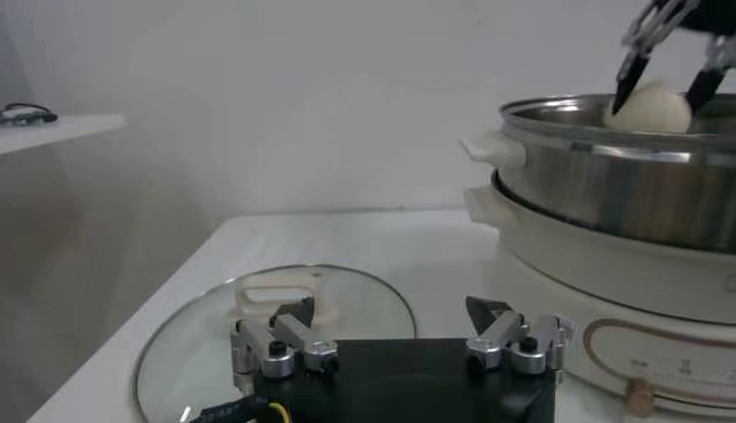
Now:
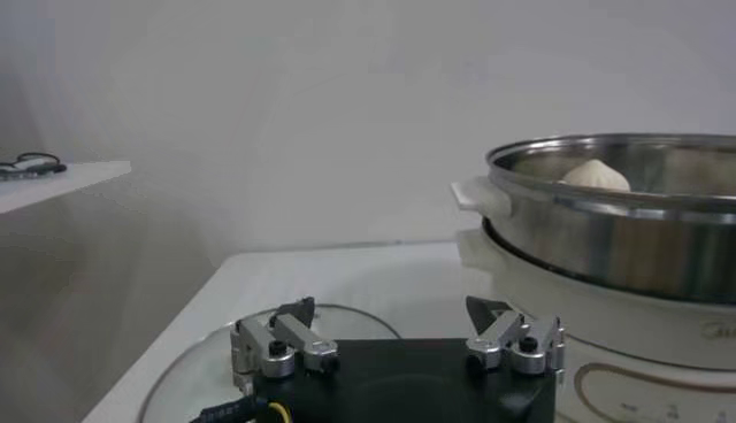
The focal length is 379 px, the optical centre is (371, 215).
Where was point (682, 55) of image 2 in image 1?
hidden
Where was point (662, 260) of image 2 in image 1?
[687, 207]
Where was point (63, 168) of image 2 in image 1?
[54, 118]
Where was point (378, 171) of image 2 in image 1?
[382, 134]
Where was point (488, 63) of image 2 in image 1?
[500, 21]
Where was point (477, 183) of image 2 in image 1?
[489, 135]
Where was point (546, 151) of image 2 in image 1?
[561, 110]
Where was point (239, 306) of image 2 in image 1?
[238, 266]
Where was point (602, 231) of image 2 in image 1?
[621, 178]
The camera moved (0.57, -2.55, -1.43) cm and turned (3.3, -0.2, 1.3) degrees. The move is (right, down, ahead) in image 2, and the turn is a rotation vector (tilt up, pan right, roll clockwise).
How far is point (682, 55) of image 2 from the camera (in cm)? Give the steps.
Same point in image 1: hidden, so can't triangulate
Depth ≈ 63.1 cm
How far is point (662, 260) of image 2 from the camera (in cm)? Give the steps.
Same point in image 1: (687, 207)
Lens distortion: small
Corrected for the turn = (687, 207) rotated by (-3.3, 0.2, -1.3) degrees = (689, 222)
Shift in y = 222 - 260 = -38 px
Pixels from centre = 222 - 215 = 7 px
Depth = (focal length · move down - pixels from centre · move ahead) / shift = (379 · (-2.55) - 7 · (-1.43)) / (-38) = (-966.45 - (-10.01)) / (-38) = -956.44 / (-38) = 25.2 cm
